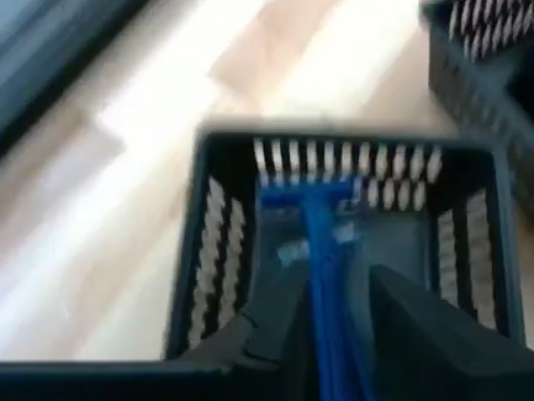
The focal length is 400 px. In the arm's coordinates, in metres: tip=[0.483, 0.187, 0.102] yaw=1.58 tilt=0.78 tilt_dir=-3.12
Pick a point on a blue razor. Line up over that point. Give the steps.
Blue razor: at (324, 268)
Where the gripper would land: (332, 314)
Error right in the picture ≈ -0.002 m
Error up in the picture ≈ 0.018 m
Picture right, in the arm's axes = (cos(yaw), sin(yaw)) = (cos(1.58), sin(1.58)) = (-0.009, 1.000)
Picture up, in the arm's axes = (-sin(yaw), cos(yaw)) = (-1.000, -0.009)
Move = error right × picture right + error up × picture up = -0.002 × (-0.009, 1.000) + 0.018 × (-1.000, -0.009) = (-0.018, -0.002) m
New position = tip + move = (0.483, 0.187) + (-0.018, -0.002) = (0.465, 0.185) m
Length of the move = √((-0.018)² + (-0.002)²) = 0.018 m
Lined up already (within 0.02 m)? 0.018 < 0.02, so yes
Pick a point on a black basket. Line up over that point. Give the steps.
Black basket: at (218, 231)
Where the gripper would land: (332, 314)
Error right in the picture ≈ -0.045 m
Error up in the picture ≈ 0.031 m
Picture right, in the arm's axes = (cos(yaw), sin(yaw)) = (cos(1.58), sin(1.58)) = (-0.009, 1.000)
Picture up, in the arm's axes = (-sin(yaw), cos(yaw)) = (-1.000, -0.009)
Move = error right × picture right + error up × picture up = -0.045 × (-0.009, 1.000) + 0.031 × (-1.000, -0.009) = (-0.031, -0.045) m
New position = tip + move = (0.483, 0.187) + (-0.031, -0.045) = (0.452, 0.142) m
Length of the move = √((-0.031)² + (-0.045)²) = 0.055 m
Lined up already (within 0.02 m)? 0.055 ≥ 0.02, so no
